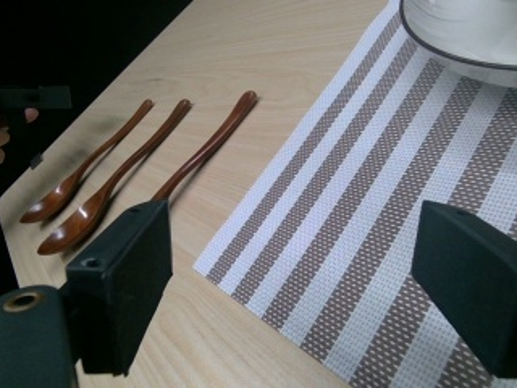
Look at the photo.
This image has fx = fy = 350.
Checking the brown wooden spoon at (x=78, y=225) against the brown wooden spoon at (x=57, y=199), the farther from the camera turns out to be the brown wooden spoon at (x=57, y=199).
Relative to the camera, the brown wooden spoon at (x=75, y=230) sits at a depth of 28 centimetres.
